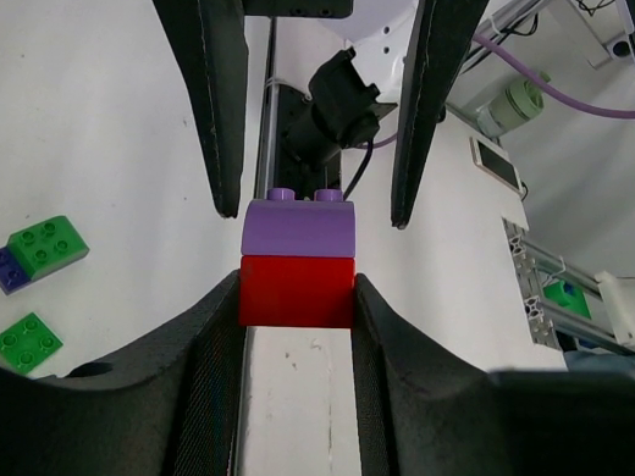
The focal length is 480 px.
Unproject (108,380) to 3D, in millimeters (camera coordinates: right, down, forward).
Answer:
(-29, 20, 67)

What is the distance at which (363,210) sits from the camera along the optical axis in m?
0.65

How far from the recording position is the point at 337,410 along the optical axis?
0.47 m

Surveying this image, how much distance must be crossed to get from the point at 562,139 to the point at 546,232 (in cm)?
34.6

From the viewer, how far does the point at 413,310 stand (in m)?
0.62

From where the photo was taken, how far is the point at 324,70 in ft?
1.62

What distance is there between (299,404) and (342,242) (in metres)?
0.35

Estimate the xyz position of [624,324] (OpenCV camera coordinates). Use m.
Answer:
(0.591, 0.165, 0.915)

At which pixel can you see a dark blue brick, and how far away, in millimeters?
[5,271], 336 millimeters

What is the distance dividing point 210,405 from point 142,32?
53.8cm

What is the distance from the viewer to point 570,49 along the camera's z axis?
0.90 m

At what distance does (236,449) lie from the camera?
39.3 cm

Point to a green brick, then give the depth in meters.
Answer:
[51, 245], 0.344 meters

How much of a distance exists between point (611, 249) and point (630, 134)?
1.265 ft

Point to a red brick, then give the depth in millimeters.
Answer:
(296, 292), 130 millimeters

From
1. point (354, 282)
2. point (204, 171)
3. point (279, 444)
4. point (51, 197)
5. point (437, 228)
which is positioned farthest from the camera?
point (437, 228)

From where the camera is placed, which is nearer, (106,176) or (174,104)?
(106,176)

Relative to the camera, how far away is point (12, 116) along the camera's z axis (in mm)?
395

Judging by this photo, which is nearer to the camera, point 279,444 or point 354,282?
point 354,282

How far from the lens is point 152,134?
477mm
